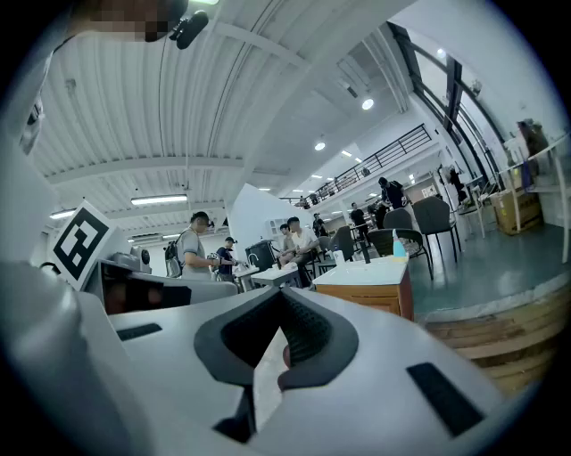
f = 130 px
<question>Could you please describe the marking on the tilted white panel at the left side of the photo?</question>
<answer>A black-and-white square fiducial-style pattern</answer>
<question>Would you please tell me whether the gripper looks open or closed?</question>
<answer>I'm afraid the photo doesn't show clearly whether the gripper is open or closed.</answer>
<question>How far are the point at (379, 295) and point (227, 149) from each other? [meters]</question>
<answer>2.67</answer>
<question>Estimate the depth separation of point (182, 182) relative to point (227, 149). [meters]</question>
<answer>0.38</answer>
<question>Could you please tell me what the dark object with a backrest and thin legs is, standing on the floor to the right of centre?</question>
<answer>It is a dark chair.</answer>
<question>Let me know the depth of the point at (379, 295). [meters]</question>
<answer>0.57</answer>
